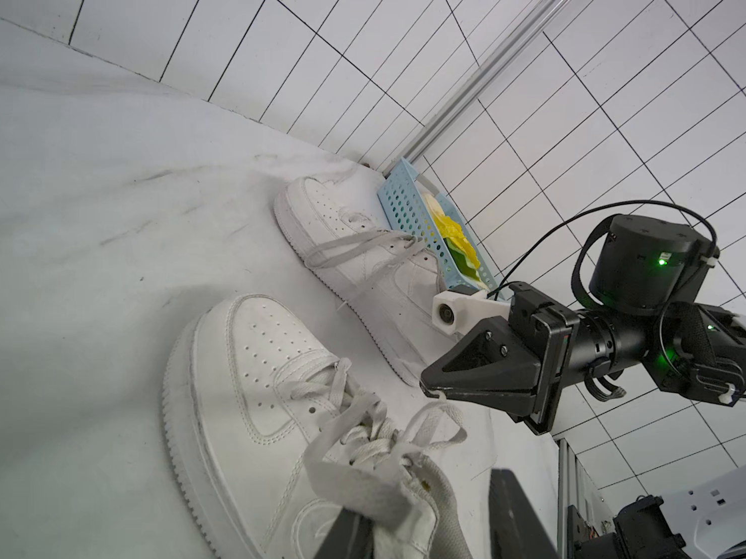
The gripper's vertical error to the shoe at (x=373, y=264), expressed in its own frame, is 1.6 inches down.
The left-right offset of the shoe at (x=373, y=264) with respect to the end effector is 1.7 inches left.
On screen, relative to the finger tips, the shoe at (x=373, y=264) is higher.
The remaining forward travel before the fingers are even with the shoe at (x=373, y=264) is 10.9 inches.
